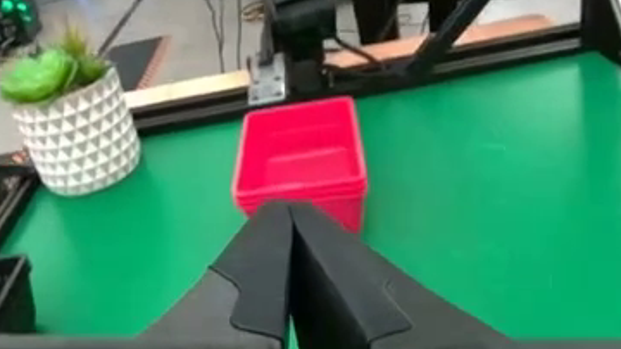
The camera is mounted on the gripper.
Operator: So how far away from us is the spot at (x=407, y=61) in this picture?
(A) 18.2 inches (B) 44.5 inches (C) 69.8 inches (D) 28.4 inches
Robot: (D) 28.4 inches
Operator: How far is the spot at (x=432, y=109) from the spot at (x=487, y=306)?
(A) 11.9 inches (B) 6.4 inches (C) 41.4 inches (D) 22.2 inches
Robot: (A) 11.9 inches
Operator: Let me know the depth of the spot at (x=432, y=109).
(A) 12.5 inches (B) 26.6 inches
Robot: (B) 26.6 inches
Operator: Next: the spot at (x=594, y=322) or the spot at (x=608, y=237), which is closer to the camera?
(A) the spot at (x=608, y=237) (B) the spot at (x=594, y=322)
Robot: (B) the spot at (x=594, y=322)
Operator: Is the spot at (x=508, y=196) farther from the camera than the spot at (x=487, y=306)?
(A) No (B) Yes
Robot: (B) Yes
